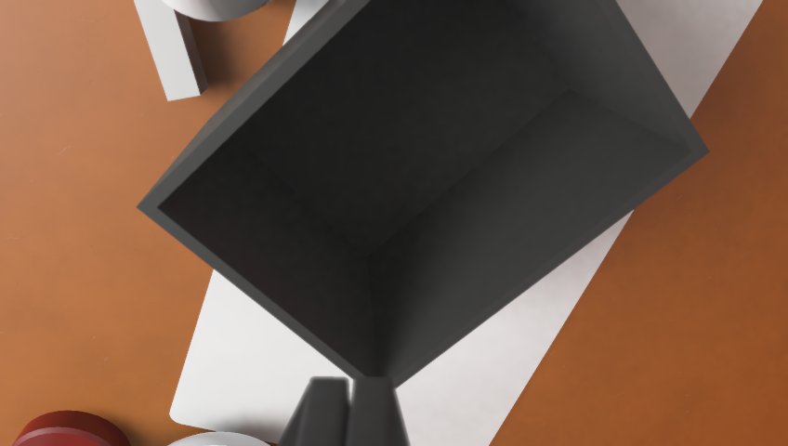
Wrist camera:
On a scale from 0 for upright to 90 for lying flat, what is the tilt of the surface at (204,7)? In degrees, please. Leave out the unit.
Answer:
26
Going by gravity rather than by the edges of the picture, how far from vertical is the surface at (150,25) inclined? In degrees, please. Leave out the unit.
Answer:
90
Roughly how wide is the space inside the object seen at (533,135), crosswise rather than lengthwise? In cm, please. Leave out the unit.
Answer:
14
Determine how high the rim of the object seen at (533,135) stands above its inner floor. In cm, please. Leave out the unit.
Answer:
14
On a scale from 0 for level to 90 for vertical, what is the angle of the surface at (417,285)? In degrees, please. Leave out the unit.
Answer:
90
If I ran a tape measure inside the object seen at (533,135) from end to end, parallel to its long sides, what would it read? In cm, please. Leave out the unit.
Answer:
18
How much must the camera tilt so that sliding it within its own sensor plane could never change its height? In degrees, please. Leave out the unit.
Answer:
26
